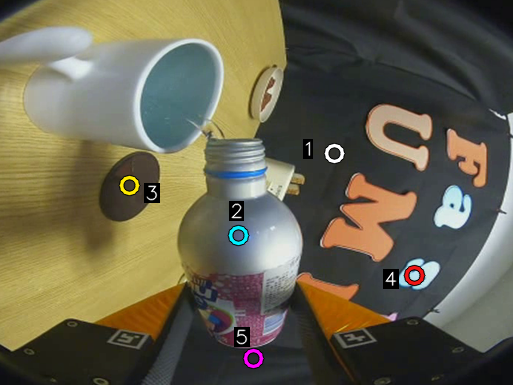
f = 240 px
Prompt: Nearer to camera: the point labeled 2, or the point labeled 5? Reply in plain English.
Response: Out of the point labeled 2 and the point labeled 5, closest to the camera is the point labeled 2.

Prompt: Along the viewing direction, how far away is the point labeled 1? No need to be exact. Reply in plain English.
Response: The point labeled 1 has a depth from the camera of 83 cm.

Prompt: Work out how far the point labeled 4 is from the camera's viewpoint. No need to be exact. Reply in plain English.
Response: The distance between the lens and the point labeled 4 is 77 cm.

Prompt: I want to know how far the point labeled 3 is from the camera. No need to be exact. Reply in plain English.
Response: Seen from the camera, the point labeled 3 lies at a depth of 25 cm.

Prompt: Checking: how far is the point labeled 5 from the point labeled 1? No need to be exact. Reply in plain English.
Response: The real-world distance between the point labeled 5 and the point labeled 1 is approximately 100 cm.

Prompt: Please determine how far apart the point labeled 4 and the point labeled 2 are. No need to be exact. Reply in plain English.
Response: The actual distance between the point labeled 4 and the point labeled 2 is close to 102 cm.

